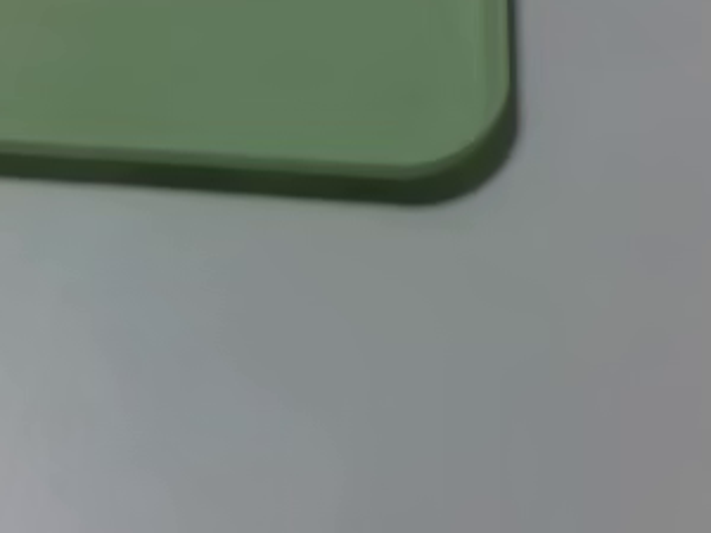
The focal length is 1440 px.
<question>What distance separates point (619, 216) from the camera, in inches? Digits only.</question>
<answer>16.6</answer>
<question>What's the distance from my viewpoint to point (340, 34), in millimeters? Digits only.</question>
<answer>442</answer>
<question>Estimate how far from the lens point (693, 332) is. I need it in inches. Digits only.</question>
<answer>15.9</answer>
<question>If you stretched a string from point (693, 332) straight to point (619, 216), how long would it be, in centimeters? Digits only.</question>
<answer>3.9</answer>
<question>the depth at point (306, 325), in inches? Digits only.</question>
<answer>15.6</answer>
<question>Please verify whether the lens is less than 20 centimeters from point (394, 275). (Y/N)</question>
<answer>N</answer>
